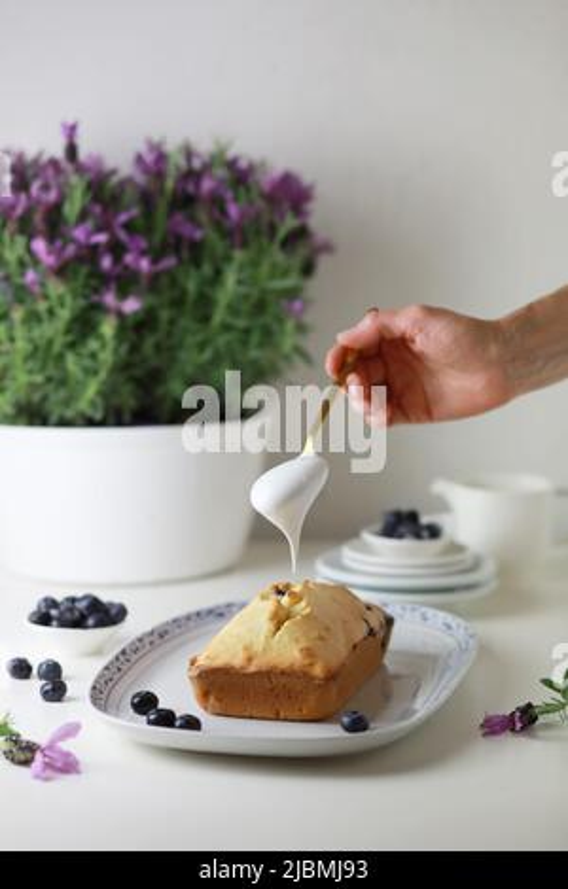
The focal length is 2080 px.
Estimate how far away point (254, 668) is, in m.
1.518
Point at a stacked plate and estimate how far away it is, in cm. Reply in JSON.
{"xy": [409, 572], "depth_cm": 187.6}
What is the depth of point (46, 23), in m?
2.100
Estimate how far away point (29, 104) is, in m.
2.117
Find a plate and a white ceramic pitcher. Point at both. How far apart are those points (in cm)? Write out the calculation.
Plate: at (381, 700), depth ≈ 158.1 cm
White ceramic pitcher: at (502, 517), depth ≈ 199.8 cm
Offset in the image plane ≈ 18.5 cm
Depth offset = 199.8 - 158.1 = 41.7 cm
Straight-line distance = √(offset in the image plane² + depth offset²) = √(18.5² + 41.7²) = 45.6 cm
